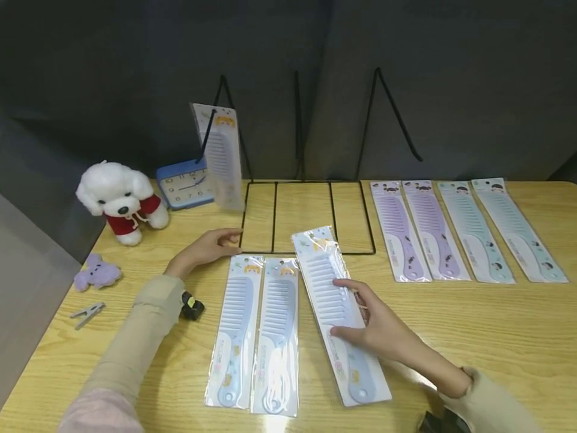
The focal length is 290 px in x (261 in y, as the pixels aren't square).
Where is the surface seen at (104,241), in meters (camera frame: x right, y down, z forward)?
(-0.384, 0.059, 0.585)

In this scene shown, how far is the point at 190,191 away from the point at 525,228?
0.660 m

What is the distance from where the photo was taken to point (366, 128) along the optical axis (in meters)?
0.542

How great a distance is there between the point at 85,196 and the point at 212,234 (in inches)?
8.67

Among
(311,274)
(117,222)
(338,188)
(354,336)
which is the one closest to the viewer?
(354,336)

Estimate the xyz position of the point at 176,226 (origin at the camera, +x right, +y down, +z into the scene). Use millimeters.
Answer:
(-239, 25, 609)

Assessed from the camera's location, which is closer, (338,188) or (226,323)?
(226,323)

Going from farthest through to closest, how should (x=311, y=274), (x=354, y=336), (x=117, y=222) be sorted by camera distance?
(x=117, y=222), (x=311, y=274), (x=354, y=336)

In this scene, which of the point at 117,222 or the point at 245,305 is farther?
the point at 117,222

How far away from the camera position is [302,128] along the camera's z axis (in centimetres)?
53.7

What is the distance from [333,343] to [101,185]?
0.442 metres

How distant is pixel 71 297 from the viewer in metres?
0.513

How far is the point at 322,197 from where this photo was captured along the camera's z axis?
2.134 ft

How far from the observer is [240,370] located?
0.420m

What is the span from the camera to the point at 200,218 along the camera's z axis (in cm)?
62.3

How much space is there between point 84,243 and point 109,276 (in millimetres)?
115

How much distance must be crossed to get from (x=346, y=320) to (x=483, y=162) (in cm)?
45.6

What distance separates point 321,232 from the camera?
0.458 metres

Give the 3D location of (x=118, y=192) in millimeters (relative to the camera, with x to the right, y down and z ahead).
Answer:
(-285, -45, 472)

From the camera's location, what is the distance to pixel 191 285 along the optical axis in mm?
518

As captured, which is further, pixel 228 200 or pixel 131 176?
pixel 228 200

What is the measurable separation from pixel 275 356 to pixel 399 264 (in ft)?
0.894

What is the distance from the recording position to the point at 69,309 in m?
0.497
